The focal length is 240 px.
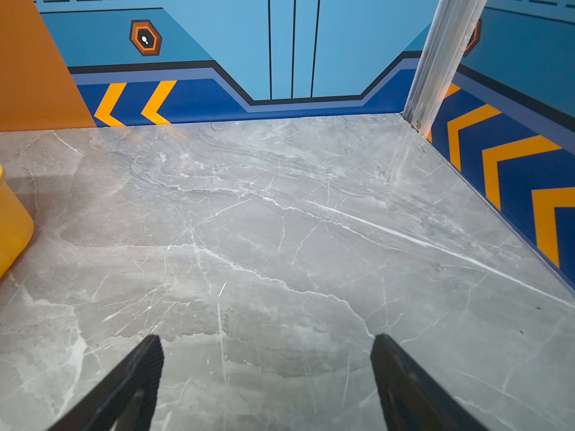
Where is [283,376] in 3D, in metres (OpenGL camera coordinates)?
(-0.004, -0.100, -0.163)

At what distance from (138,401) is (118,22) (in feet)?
1.479

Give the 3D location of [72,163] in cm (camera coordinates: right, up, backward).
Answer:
(-29.7, 6.7, -31.3)

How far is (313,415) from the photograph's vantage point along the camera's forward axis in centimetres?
15.1

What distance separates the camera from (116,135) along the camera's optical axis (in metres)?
0.367

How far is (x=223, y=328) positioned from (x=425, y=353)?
0.144 m

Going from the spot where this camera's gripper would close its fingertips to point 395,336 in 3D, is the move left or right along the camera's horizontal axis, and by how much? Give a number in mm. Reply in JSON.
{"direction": "right", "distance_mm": 85}

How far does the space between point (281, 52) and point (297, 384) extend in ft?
1.357

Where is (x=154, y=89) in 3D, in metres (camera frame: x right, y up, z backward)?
(-0.227, 0.200, -0.393)

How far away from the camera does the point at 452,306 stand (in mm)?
202

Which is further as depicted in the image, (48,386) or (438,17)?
(438,17)

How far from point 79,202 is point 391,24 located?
1.616ft

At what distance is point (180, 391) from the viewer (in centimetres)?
15.3

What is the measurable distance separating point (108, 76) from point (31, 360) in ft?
1.280

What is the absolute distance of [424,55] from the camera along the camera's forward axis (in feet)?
1.349

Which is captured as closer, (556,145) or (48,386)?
(48,386)

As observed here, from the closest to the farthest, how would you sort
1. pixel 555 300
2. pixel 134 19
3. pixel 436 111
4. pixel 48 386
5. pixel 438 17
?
pixel 48 386 < pixel 555 300 < pixel 134 19 < pixel 438 17 < pixel 436 111

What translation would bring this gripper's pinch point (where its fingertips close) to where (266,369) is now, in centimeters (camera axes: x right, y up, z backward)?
(-0.8, -4.9, -7.0)

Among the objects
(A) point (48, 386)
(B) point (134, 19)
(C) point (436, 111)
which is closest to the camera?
(A) point (48, 386)

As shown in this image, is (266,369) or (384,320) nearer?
(266,369)

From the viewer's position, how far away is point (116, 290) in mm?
194

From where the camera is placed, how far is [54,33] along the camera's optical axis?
325 millimetres

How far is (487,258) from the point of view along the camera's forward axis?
0.233 m

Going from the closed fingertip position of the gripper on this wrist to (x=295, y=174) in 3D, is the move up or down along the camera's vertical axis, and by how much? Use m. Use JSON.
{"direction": "up", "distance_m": 0.098}

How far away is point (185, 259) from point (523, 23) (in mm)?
450

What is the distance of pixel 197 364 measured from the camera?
0.164 metres

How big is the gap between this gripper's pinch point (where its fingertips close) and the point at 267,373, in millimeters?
86
